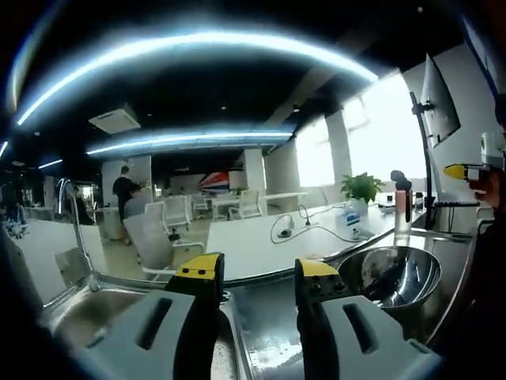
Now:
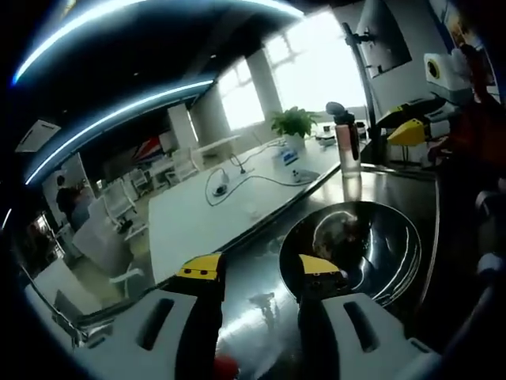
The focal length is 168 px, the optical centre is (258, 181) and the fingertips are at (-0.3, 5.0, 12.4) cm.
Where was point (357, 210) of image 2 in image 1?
[399, 253]
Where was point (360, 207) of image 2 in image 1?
[402, 250]
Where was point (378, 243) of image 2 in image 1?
[410, 280]
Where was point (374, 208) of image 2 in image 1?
[412, 251]
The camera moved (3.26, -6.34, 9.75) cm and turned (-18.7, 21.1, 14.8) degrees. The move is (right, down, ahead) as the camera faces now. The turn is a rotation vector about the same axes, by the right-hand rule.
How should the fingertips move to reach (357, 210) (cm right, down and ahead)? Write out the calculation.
Match in image 1: (399, 253)
Lens distortion: too large to triangulate
Depth: about 24.7 cm
Right of the camera: about 17.0 cm
Down from the camera: about 5.1 cm
Offset = (right, down, depth) - fingertips = (17.0, 5.1, 24.7) - (-0.3, 5.0, 12.4) = (17.3, 0.1, 12.3) cm
Between the fingers? no
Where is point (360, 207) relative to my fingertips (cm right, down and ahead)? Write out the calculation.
Match in image 1: (402, 250)
Lens distortion: too large to triangulate
Depth: about 24.5 cm
Right of the camera: about 17.5 cm
Down from the camera: about 4.4 cm
Offset = (right, down, depth) - fingertips = (17.5, 4.4, 24.5) - (-0.3, 5.0, 12.4) = (17.8, -0.6, 12.1) cm
Between the fingers? no
